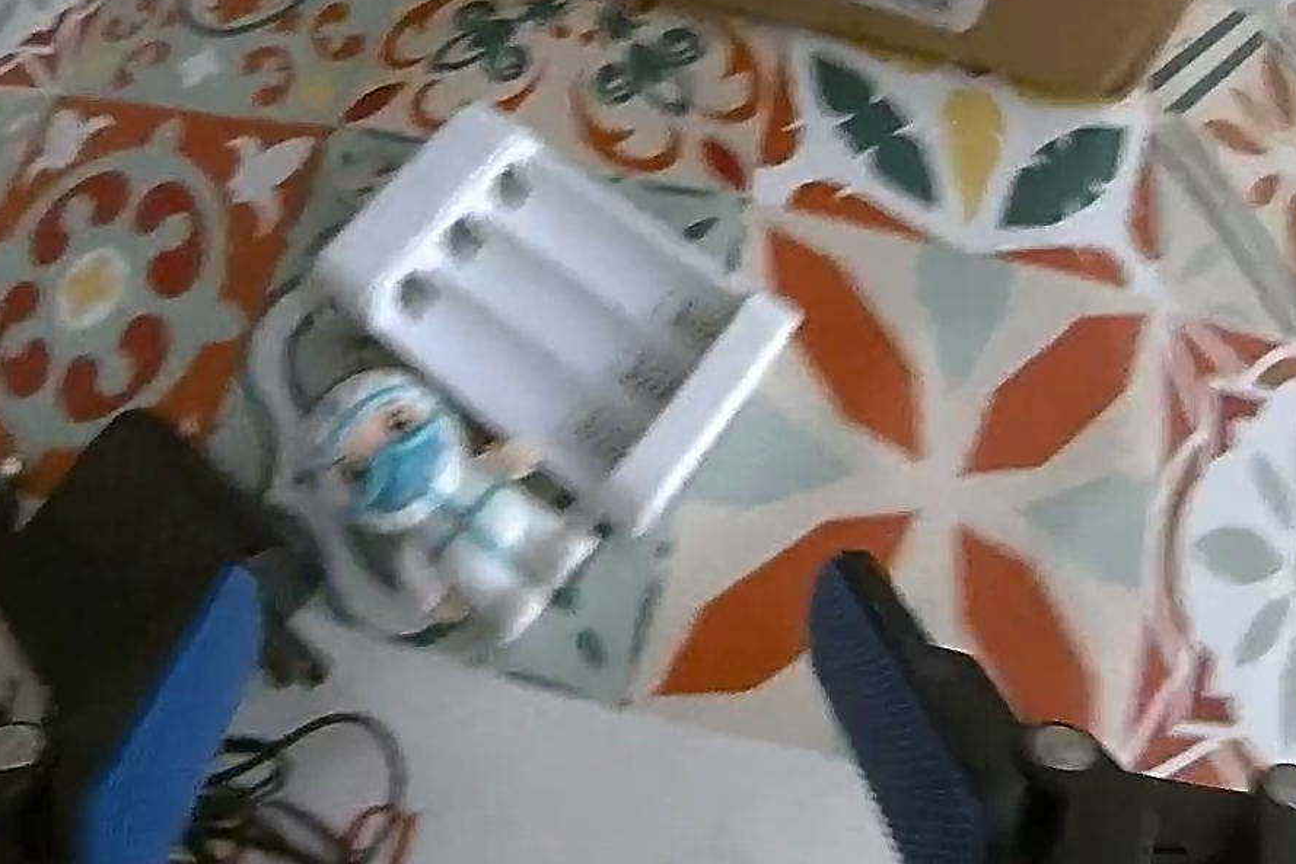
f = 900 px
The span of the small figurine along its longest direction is 5.0 cm.
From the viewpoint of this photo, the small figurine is 14.2 cm away.
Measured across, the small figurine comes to 2.5 cm.
